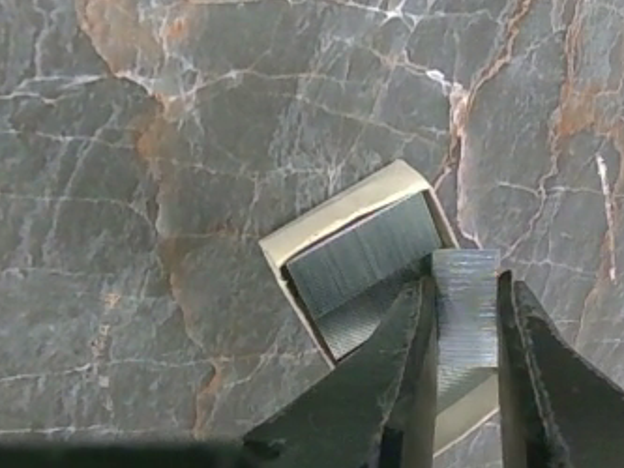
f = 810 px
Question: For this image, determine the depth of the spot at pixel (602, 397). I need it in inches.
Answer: 3.4 inches.

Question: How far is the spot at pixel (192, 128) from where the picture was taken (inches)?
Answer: 5.2 inches.

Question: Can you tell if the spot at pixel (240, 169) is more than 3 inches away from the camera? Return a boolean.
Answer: True

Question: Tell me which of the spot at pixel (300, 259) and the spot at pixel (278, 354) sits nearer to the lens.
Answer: The spot at pixel (300, 259).

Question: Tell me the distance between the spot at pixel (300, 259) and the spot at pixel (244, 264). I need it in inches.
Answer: 0.6 inches.

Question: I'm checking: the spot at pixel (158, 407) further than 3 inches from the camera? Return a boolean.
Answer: True

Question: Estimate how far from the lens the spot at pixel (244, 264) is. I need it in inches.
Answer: 5.7 inches.

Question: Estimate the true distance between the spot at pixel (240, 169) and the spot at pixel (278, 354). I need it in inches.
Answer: 1.5 inches.

